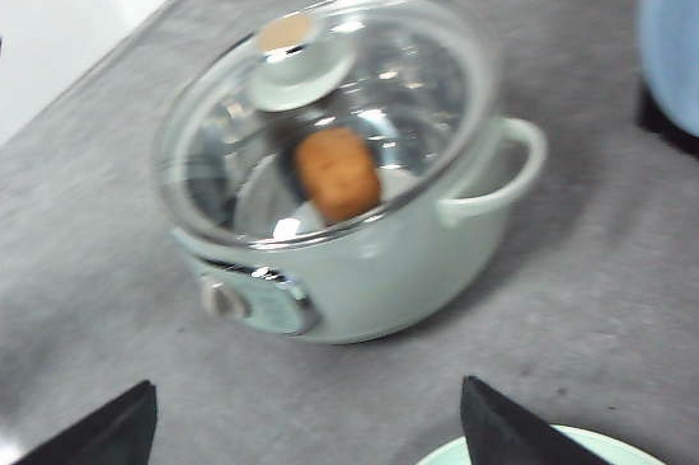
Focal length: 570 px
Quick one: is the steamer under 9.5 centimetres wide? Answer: no
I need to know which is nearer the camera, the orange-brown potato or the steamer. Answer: the steamer
